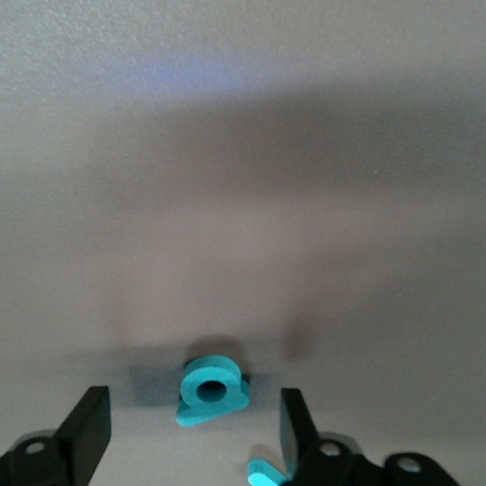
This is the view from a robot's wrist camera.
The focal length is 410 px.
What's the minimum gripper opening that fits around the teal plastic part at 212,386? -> 1.0 inches
